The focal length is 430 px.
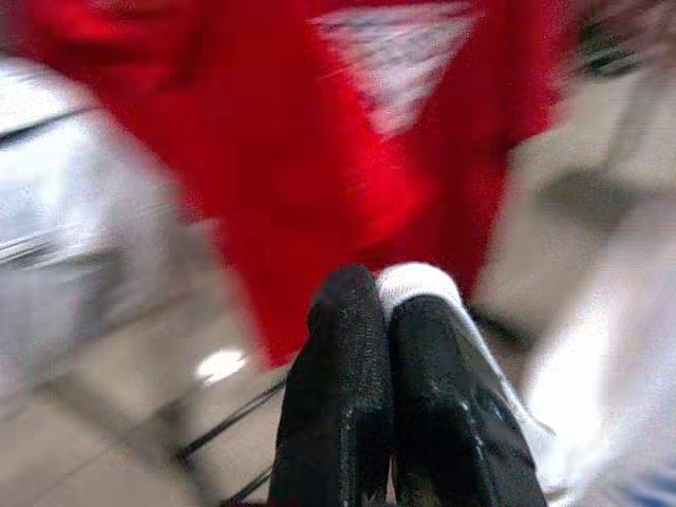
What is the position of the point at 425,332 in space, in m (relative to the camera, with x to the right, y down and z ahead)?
(0.014, 0.013, 0.071)

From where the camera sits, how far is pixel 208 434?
2.924ft

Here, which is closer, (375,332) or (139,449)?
(375,332)

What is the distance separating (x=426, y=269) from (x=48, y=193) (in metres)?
0.317

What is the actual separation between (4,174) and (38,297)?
0.091 m

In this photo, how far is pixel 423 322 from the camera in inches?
2.88

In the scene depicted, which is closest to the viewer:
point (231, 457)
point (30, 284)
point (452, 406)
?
point (452, 406)

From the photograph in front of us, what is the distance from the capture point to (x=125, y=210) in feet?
1.166

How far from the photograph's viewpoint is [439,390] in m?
0.061

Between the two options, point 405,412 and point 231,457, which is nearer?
point 405,412

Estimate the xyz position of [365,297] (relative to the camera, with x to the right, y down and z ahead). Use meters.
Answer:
(0.004, 0.008, 0.078)

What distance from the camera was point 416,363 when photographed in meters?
0.067

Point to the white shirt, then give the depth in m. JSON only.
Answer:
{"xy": [417, 283], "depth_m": 0.085}

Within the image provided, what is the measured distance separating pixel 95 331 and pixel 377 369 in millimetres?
415

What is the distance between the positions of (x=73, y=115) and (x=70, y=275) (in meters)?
0.121

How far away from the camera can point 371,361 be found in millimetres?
64

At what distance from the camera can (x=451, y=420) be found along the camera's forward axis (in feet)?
0.192

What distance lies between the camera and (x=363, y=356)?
6.4 cm
